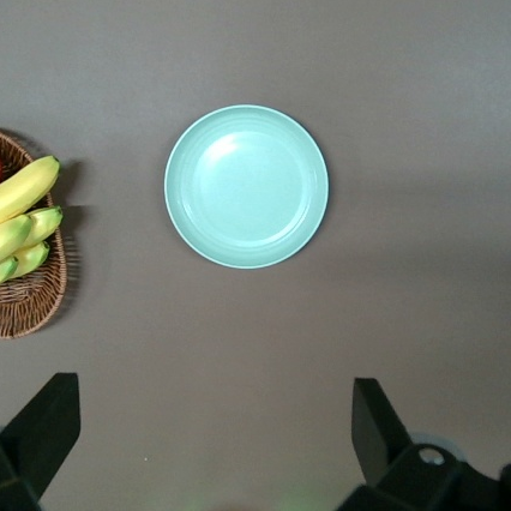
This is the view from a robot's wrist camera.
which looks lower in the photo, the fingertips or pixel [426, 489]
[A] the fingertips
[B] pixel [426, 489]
B
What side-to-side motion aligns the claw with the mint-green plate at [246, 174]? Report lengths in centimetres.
1.0 cm to the right
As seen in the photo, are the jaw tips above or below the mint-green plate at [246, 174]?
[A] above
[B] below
B
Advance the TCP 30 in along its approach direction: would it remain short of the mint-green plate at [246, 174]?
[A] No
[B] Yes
A
